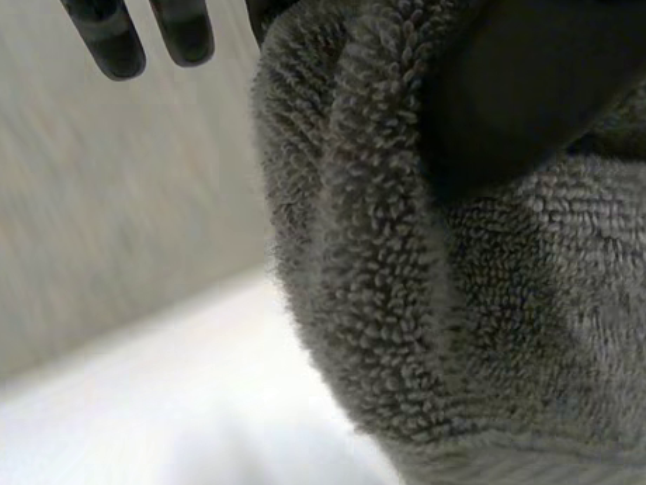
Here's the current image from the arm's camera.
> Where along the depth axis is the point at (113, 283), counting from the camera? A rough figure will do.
61 cm.
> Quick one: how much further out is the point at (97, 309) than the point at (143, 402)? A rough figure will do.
16 cm.
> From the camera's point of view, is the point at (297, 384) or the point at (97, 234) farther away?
The point at (97, 234).
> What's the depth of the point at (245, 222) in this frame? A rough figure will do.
64 cm.
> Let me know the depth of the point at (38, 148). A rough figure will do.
56 cm.
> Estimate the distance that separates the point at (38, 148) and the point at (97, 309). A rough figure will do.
18 cm.
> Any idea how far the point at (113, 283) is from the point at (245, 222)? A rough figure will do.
16 cm.
